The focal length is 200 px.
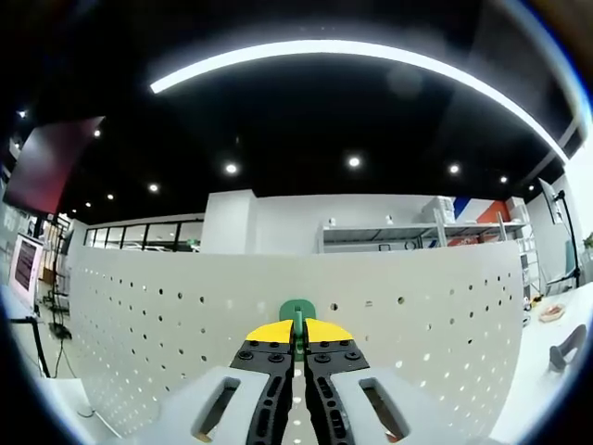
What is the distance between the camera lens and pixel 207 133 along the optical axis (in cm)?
209.3

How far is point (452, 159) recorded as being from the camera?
88.42 inches

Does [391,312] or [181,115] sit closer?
[391,312]

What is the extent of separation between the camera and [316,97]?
68.11 inches

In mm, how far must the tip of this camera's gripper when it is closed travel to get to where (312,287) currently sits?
16

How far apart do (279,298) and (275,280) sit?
0.013 m

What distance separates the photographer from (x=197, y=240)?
10.709 ft

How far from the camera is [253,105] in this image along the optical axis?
5.923ft

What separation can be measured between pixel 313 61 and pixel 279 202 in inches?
80.25

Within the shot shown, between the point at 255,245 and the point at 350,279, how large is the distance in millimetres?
2667

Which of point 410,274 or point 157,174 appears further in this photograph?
point 157,174

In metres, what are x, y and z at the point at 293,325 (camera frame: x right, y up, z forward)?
(-0.004, -0.055, 0.101)

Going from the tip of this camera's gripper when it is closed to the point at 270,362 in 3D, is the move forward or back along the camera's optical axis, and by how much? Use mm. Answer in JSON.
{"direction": "back", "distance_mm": 65}

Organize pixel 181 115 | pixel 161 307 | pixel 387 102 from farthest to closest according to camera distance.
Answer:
pixel 181 115, pixel 387 102, pixel 161 307

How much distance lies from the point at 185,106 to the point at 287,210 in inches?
80.46

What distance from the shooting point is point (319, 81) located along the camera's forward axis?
5.041 ft

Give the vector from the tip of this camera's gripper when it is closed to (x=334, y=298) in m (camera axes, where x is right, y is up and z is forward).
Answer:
(0.013, 0.006, 0.004)

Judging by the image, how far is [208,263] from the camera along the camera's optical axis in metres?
0.148

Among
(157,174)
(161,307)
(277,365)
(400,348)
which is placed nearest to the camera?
(277,365)

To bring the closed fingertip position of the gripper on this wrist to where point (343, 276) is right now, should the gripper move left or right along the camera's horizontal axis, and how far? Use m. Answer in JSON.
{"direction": "right", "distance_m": 0.020}

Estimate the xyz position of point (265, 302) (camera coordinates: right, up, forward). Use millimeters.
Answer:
(-25, -54, 135)

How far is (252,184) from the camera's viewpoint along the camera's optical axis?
2974 mm

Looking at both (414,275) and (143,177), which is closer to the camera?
(414,275)

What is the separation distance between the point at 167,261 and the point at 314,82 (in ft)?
6.810

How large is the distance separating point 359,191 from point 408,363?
10.325ft

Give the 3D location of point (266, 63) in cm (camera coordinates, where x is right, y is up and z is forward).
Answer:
(-31.3, 156.8, 133.8)

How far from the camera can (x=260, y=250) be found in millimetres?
2679
